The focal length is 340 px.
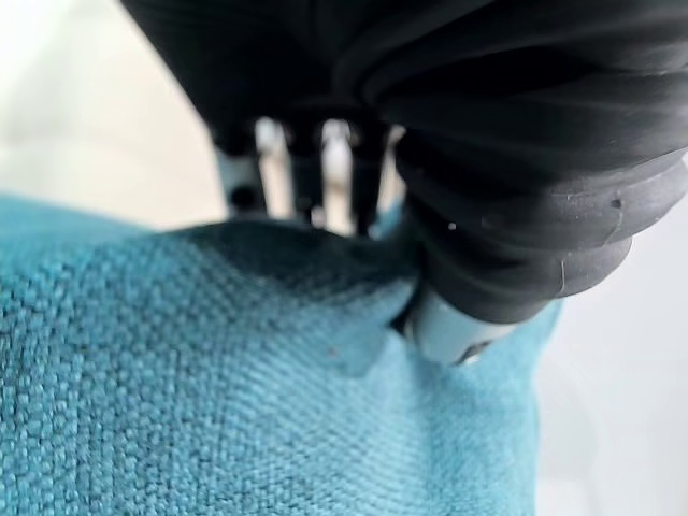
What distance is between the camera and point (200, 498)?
0.215 feet

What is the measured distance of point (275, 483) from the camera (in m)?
0.070

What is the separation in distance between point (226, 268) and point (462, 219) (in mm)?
52

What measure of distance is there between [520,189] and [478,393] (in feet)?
0.219

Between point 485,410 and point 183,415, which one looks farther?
point 485,410

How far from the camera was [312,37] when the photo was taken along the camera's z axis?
0.064 metres

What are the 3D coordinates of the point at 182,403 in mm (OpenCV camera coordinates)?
(-33, 25, 66)

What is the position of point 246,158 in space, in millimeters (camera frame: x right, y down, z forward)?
(-33, -38, 107)

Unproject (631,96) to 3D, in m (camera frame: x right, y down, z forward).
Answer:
(0.037, -0.024, 0.045)

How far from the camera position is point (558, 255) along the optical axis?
6.4 cm

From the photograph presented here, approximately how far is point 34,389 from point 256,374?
3.8 cm

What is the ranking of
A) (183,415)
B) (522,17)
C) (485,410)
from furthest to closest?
(485,410)
(183,415)
(522,17)

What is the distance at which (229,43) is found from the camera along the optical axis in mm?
69

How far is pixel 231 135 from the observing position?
9.8cm

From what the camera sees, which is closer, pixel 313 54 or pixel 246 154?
pixel 313 54

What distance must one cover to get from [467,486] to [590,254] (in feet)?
0.244

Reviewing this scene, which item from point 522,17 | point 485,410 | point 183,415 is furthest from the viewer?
point 485,410

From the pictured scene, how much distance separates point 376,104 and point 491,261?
3.9 cm

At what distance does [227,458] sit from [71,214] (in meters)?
0.081

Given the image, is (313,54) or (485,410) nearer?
(313,54)

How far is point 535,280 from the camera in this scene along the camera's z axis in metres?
0.066

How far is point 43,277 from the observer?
67 millimetres

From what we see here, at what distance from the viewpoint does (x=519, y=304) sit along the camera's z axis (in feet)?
0.221
